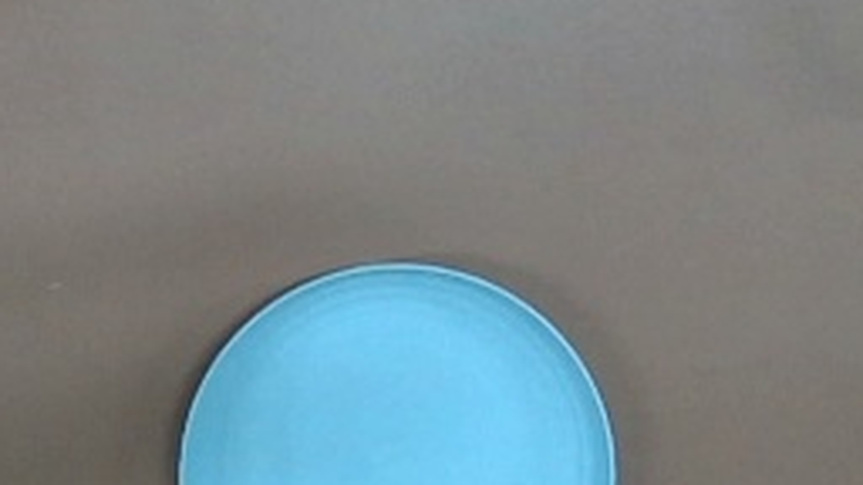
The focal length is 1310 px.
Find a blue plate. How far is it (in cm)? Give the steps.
Position in the image: (399, 473)
Opposite edges: (176, 478), (618, 478)
Apparent size = 618 − 176 = 442 px
Actual size ≈ 20.5 cm
Depth = focal length × actual size ÷ apparent size = 1310 × 20.5 ÷ 442 = 60.8 cm
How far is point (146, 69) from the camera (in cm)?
60.9
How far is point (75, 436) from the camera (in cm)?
61.7
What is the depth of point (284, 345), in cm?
60.9
